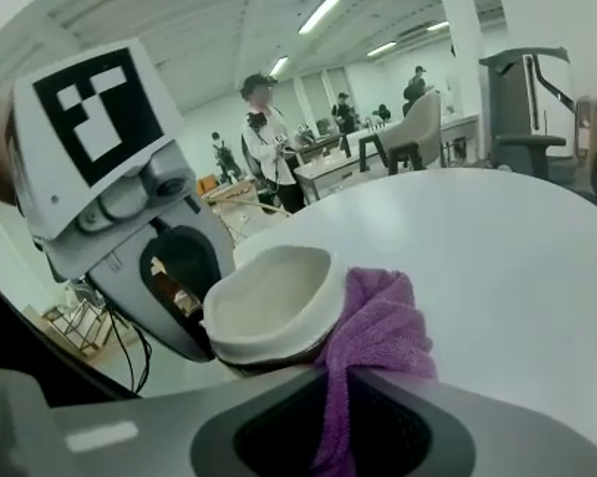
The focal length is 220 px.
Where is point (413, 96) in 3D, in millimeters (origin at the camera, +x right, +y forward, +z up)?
(1443, 2465, 1940)

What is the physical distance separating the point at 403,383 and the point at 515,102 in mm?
2193

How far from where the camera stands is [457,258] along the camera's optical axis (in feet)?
0.61

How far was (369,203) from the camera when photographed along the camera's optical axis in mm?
363

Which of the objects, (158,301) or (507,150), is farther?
(507,150)

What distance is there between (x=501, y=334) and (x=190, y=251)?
0.24m

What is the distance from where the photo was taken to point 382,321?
9.9cm

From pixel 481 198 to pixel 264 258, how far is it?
295 mm

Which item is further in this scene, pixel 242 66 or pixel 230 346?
pixel 242 66

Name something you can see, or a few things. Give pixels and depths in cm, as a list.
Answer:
- purple cloth (375, 323): 10.0 cm

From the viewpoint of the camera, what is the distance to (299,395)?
0.257ft

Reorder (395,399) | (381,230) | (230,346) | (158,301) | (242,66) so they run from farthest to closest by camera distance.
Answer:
(242,66) > (381,230) > (158,301) > (230,346) > (395,399)

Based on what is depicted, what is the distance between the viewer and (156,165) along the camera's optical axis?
0.377ft

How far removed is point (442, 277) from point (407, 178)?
267 millimetres

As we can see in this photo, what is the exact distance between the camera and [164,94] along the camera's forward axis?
112 millimetres

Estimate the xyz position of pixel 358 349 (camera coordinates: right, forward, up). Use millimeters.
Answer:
(27, 95, -53)

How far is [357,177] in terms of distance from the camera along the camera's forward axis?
1241mm

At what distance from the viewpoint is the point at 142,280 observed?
0.13 metres
